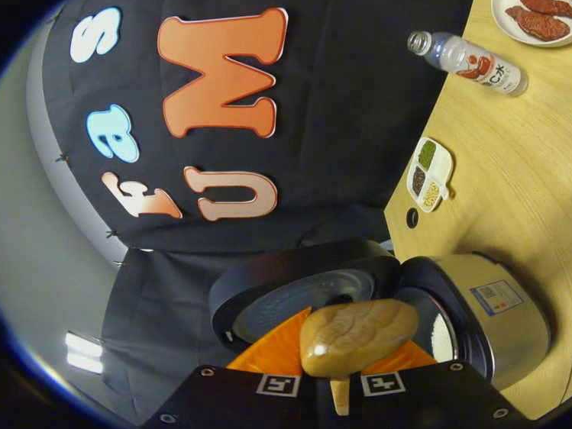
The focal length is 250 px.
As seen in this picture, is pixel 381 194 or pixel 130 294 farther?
pixel 130 294

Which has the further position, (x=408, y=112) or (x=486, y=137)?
(x=408, y=112)

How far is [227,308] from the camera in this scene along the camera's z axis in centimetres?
21.6

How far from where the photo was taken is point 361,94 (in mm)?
470

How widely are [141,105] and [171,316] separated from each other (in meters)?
1.011

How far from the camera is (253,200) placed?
2.481 ft

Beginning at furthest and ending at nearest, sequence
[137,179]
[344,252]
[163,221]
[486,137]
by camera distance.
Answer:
1. [163,221]
2. [137,179]
3. [486,137]
4. [344,252]

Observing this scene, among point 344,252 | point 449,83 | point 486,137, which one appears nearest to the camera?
point 344,252

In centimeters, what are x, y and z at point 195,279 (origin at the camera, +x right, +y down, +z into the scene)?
(-38.2, 30.4, 94.1)

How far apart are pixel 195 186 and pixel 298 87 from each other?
17.25 inches

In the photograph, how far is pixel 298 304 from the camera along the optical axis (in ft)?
0.897

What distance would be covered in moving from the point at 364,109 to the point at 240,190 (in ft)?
1.441

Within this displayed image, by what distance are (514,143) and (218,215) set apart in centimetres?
81.4

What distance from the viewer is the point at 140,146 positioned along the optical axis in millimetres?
591

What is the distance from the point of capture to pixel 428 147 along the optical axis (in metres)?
0.470

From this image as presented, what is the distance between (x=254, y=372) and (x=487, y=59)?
0.388m

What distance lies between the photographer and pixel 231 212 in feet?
2.626

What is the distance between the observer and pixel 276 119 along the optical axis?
0.541m

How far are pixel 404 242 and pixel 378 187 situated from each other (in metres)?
0.206

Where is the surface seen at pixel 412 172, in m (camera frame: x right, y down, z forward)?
(0.316, -0.119, 0.547)

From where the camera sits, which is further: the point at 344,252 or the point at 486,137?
the point at 486,137

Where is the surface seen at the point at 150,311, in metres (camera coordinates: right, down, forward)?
(-0.693, 0.549, 0.989)

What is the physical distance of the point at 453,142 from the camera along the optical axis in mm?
393
